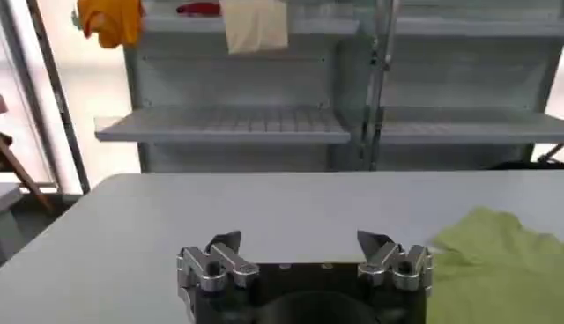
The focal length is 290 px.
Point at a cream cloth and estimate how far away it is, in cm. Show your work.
Pixel: (256, 18)
Opposite edges: (225, 26), (286, 24)
Size in pixels = sqrt((286 - 225)^2 + (26 - 24)^2) = 61 px
Actual size: about 18.7 cm
Depth = focal length * actual size / size in pixels = 290 * 18.7 / 61 = 88.9 cm
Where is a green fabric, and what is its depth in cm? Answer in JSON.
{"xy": [498, 271], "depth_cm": 34.2}
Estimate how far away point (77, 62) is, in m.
1.41
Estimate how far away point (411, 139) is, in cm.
104.7
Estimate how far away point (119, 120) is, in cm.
113.2
